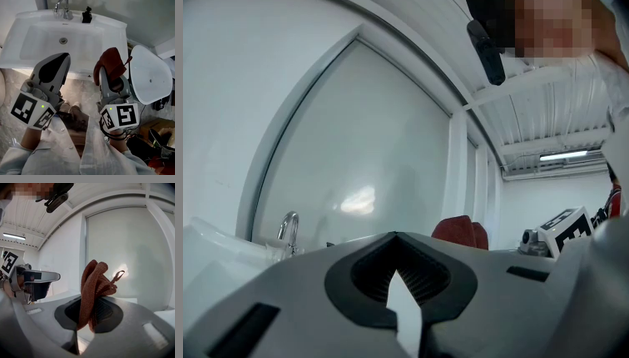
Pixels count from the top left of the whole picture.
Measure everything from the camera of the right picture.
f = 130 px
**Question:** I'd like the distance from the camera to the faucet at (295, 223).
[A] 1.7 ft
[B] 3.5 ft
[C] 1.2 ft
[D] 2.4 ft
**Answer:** [C]

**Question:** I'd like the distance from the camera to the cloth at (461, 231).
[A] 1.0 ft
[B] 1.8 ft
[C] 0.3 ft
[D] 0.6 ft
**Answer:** [D]

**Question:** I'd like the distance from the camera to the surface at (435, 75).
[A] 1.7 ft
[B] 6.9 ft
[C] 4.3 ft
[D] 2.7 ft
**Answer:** [C]

